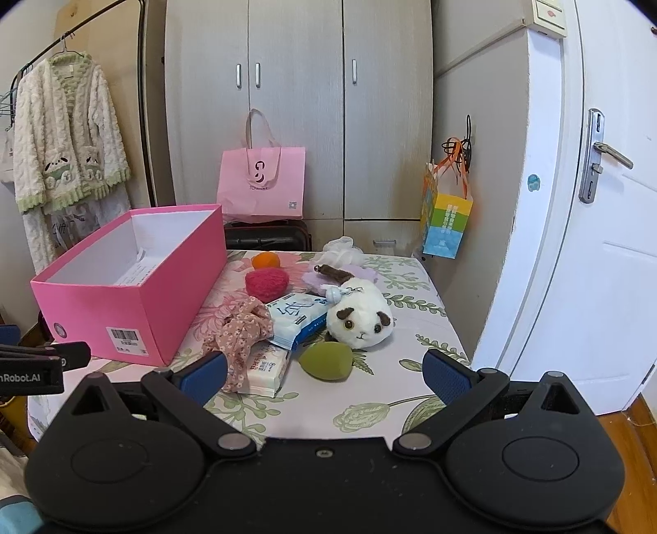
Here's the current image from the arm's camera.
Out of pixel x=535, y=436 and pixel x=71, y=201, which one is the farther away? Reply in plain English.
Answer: Pixel x=71, y=201 is deeper.
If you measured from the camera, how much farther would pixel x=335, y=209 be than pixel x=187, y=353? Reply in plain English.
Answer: Roughly 857 millimeters.
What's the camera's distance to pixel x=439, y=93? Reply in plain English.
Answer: It's 975 millimeters away.
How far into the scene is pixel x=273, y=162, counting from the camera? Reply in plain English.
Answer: It's 1005 millimeters away.
